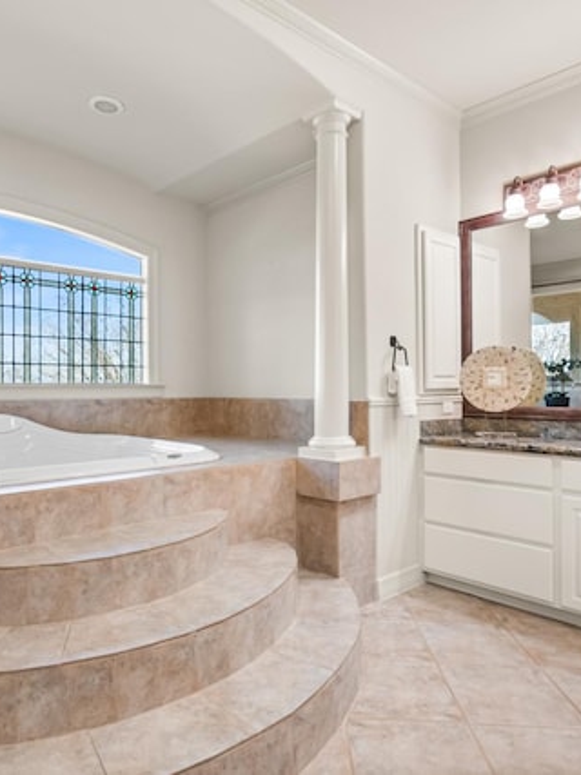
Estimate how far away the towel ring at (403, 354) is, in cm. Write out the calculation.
Edge pixels: (392, 335), (395, 371)
Actual span ≈ 19.2 cm
Span in the image = √((395 − 392)² + (371 − 335)²) = 36 px
Focal length ≈ 560 px
Depth = focal length × actual span ÷ span in the image = 560 × 19.2 ÷ 36 = 298.7 cm
